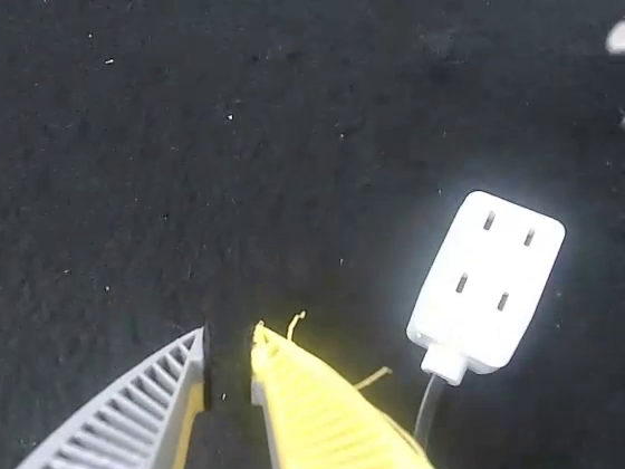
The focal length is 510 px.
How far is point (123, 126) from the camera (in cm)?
21.5
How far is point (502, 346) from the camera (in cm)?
14.3
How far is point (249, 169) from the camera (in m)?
0.200
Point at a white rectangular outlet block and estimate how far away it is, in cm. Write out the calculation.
Location: (486, 285)
Edges: (441, 379), (521, 207)
Apparent size = sqrt((521 - 441)^2 + (379 - 207)^2) = 190 px
Actual size ≈ 5.7 cm
Depth = focal length * actual size / apparent size = 510 * 5.7 / 190 = 15.3 cm
